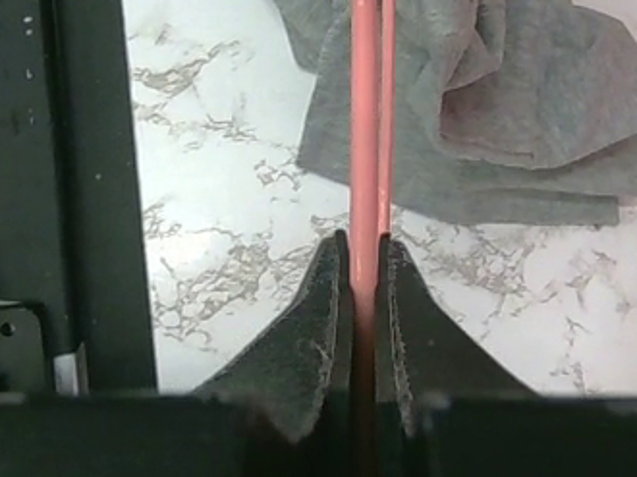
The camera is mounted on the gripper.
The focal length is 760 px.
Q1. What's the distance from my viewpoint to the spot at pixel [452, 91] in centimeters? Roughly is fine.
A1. 32 centimeters

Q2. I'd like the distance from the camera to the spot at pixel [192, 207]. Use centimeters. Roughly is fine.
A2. 37 centimeters

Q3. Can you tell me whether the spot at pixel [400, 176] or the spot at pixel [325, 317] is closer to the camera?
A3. the spot at pixel [325, 317]

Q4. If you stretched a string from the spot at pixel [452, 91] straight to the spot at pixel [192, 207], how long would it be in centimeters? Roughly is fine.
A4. 14 centimeters

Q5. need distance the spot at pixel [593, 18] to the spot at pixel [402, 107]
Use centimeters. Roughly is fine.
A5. 10 centimeters

